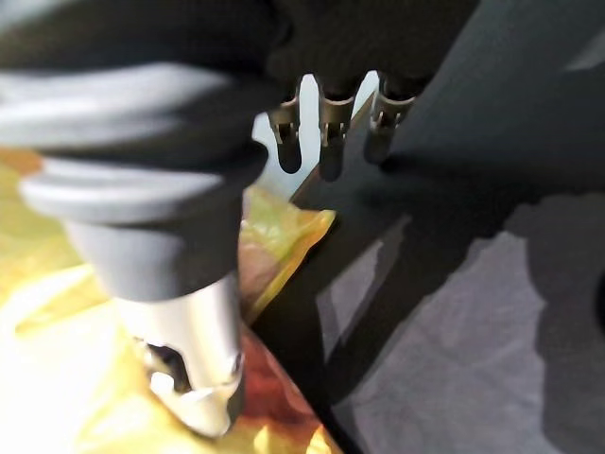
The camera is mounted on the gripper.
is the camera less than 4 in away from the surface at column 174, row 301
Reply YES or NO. YES
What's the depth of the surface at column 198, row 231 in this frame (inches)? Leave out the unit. 2.4
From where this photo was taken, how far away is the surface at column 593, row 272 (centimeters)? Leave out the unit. 7.5
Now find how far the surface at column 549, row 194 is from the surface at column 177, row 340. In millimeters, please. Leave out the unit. 118
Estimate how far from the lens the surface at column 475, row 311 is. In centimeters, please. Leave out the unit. 9.6
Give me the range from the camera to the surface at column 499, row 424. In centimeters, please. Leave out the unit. 7.5
